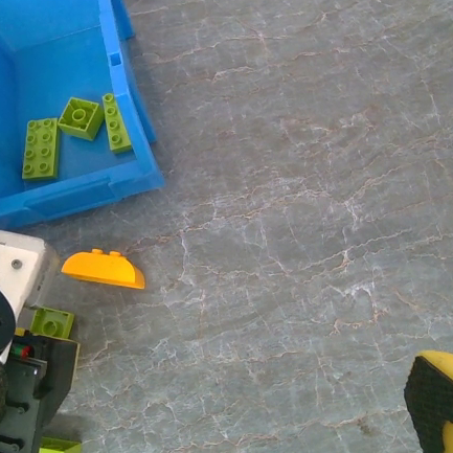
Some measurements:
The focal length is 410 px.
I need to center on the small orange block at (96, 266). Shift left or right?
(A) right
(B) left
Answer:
B
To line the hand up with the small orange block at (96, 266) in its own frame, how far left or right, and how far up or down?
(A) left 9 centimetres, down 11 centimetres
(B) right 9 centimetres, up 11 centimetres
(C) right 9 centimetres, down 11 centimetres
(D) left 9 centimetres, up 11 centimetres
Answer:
A
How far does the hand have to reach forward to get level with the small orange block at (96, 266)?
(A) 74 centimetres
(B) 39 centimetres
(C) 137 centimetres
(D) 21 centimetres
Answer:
D
